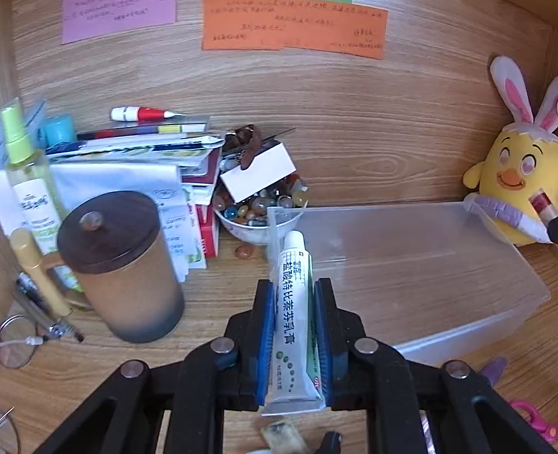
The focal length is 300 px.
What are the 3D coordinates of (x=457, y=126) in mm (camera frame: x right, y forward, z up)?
(267, 371, 150)

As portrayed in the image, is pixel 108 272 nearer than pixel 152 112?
Yes

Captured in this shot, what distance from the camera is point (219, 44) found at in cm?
27.8

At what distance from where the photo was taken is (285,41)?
285mm

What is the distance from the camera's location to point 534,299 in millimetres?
195

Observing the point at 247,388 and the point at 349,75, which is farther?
the point at 349,75

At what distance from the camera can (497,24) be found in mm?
262

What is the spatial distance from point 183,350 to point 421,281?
26.6 centimetres

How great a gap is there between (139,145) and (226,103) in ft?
0.42

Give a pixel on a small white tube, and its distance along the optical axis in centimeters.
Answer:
(294, 288), 10.7 centimeters

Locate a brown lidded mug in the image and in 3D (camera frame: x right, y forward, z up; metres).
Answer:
(121, 264), at (-0.108, 0.184, -0.027)

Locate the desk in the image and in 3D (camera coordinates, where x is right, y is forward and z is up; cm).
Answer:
[223, 288], at (-5.8, 30.6, -6.5)

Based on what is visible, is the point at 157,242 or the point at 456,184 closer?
the point at 157,242

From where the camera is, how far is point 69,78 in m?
0.26

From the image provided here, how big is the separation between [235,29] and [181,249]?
0.24 m

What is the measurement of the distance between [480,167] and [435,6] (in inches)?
10.41

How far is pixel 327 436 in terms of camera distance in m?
0.18

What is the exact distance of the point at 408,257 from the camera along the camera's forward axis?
0.34 metres

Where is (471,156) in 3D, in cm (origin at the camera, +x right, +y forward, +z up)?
(31.7, 40.7, 11.3)

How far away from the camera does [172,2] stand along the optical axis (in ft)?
0.78
